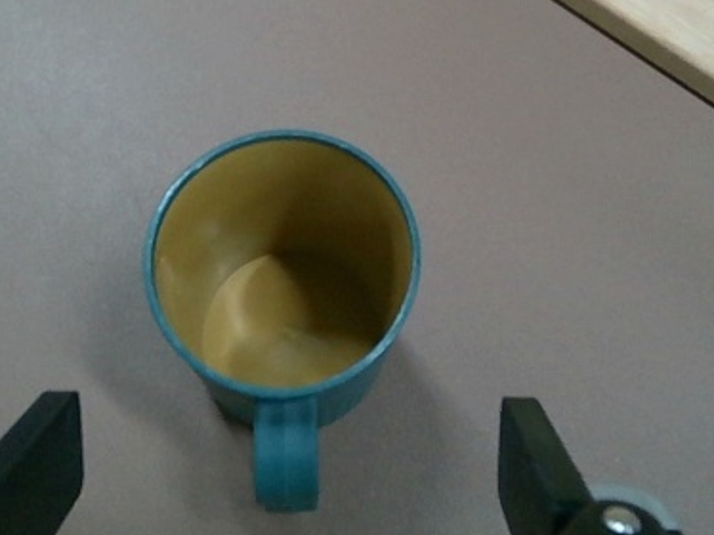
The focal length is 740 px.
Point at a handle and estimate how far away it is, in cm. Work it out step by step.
Position in the image: (287, 428)
Edges: (286, 400), (286, 511)
Size in pixels = 511 − 400 = 111 px
Physical size ≈ 3.2 cm
Distance = focal length × physical size ÷ size in pixels = 740 × 3.2 ÷ 111 = 21.3 cm
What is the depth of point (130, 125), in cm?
34.9
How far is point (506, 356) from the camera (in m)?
0.30
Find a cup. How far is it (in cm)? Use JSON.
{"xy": [283, 247], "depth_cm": 31.4}
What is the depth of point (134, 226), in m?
0.33
